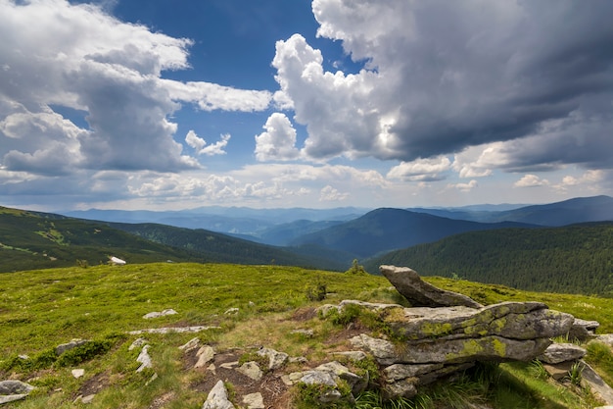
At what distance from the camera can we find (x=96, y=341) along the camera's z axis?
17.9 m

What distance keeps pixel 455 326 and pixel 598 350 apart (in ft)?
44.3

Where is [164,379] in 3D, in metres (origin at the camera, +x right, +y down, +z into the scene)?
(-6.42, 7.86, 12.30)

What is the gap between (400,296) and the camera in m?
20.3

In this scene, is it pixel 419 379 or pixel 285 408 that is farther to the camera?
pixel 419 379

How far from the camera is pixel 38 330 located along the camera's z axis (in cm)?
2267

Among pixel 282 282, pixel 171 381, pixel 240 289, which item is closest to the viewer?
pixel 171 381

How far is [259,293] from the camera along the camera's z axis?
115ft

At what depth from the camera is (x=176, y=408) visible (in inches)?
401

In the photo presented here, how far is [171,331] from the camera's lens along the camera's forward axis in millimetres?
19812

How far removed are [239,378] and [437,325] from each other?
32.3 feet

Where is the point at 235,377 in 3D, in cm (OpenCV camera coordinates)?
(-315, 766, 1212)

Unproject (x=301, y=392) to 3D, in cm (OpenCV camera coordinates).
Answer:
(-21, 732, 1062)

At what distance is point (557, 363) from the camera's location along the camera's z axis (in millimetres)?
16125

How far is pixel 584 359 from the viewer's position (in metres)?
18.1

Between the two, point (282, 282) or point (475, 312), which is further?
point (282, 282)

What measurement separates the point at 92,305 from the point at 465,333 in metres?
35.8

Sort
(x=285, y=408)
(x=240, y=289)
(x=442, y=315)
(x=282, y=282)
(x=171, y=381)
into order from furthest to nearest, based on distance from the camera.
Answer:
(x=282, y=282)
(x=240, y=289)
(x=442, y=315)
(x=171, y=381)
(x=285, y=408)

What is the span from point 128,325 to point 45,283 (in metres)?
33.2

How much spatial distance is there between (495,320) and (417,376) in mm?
4936

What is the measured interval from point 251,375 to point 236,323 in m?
9.51

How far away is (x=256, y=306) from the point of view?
88.1 ft

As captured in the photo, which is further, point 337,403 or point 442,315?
point 442,315
